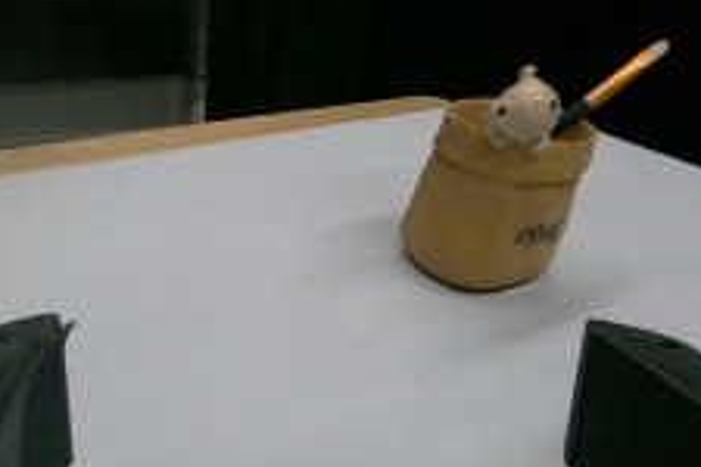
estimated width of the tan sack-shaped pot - 2.9 inches.
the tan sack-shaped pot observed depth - 12.5 inches.
